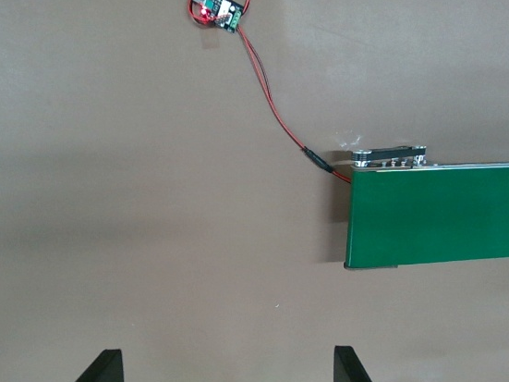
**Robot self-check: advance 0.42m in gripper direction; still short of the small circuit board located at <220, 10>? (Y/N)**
N

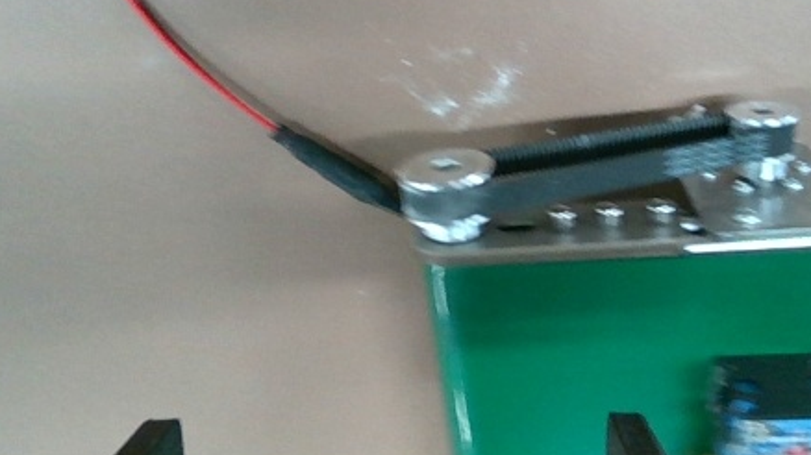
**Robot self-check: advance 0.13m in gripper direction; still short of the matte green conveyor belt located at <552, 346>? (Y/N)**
N

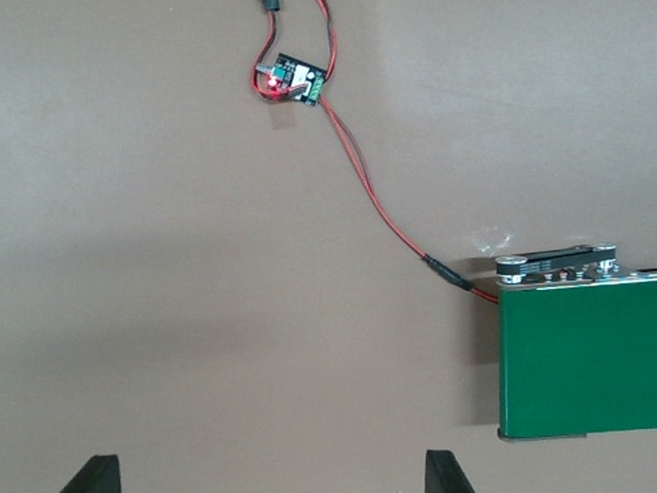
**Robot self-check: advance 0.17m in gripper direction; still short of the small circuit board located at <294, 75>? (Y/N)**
Y

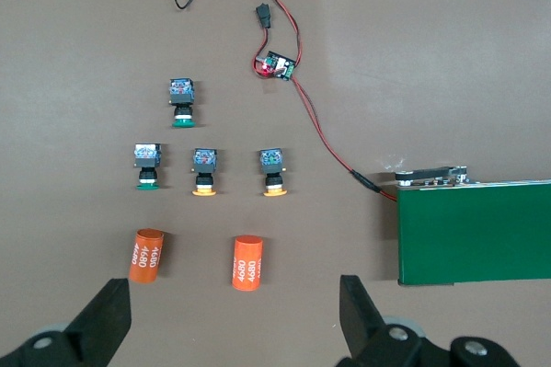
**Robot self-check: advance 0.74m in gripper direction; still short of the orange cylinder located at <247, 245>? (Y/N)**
N

